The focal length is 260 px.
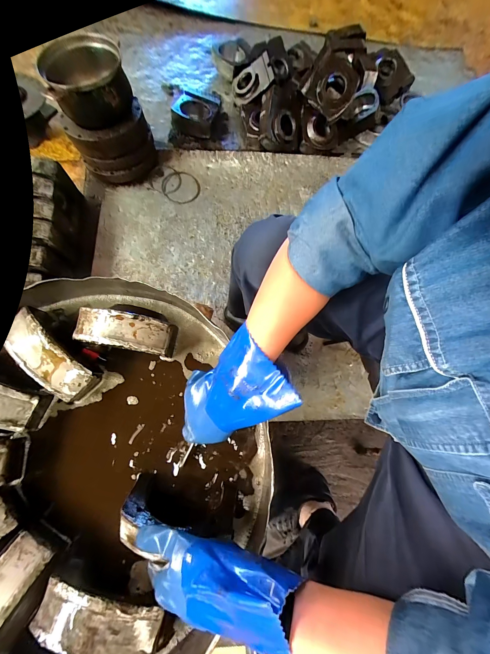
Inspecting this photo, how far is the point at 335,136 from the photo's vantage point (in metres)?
1.129

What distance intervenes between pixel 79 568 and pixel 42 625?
61 millimetres

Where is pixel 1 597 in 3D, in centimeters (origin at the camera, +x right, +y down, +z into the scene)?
(-30.9, 34.4, 33.2)

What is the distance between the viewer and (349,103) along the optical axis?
1110 millimetres

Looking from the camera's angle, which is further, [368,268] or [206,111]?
[206,111]

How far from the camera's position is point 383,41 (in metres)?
1.441

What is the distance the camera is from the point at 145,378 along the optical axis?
1.587 ft

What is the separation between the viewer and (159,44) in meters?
1.368

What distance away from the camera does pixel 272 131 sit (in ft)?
3.287

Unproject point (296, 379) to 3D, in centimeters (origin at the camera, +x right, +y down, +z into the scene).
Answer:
(16.3, 16.4, 81.9)

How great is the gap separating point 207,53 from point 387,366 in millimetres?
1754

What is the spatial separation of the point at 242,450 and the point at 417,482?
0.265m

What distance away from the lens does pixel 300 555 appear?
1.754 ft

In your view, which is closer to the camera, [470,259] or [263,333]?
[470,259]

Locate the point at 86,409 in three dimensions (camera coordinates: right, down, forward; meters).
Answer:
(-0.281, 0.146, 0.463)

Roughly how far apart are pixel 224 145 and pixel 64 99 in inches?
22.70

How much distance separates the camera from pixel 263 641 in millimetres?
244

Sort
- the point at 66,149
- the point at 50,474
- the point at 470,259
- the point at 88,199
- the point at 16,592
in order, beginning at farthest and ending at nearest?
the point at 66,149
the point at 88,199
the point at 50,474
the point at 16,592
the point at 470,259

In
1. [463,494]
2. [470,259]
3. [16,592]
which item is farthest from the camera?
[16,592]

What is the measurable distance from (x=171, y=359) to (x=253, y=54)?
153.8 centimetres

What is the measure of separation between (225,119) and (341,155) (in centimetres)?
54.4

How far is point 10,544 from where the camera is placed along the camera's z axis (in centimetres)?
36.2

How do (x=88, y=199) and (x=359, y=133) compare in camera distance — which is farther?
(x=359, y=133)
